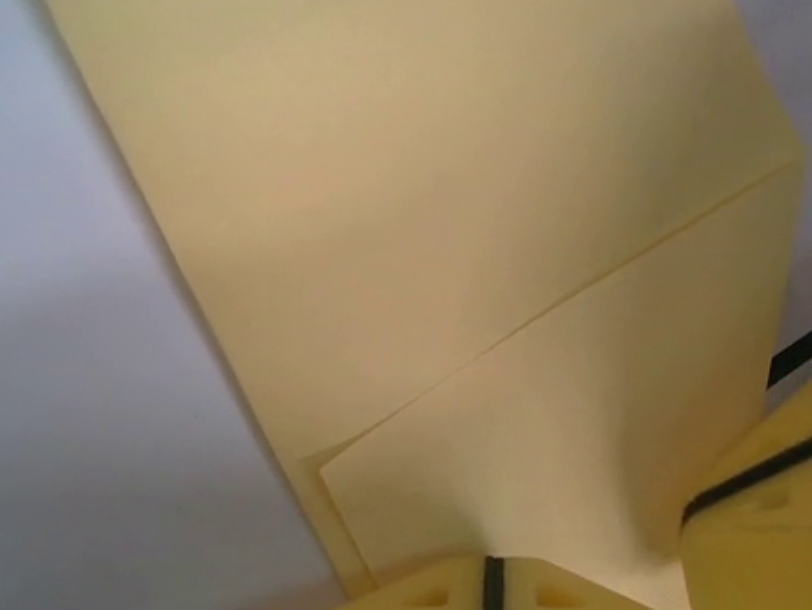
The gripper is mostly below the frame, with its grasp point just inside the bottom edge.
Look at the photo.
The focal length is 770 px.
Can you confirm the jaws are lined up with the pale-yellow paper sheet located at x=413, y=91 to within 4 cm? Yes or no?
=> no
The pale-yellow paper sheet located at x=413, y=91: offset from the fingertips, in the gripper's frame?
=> left: 1.0 cm / up: 5.5 cm / forward: 3.1 cm
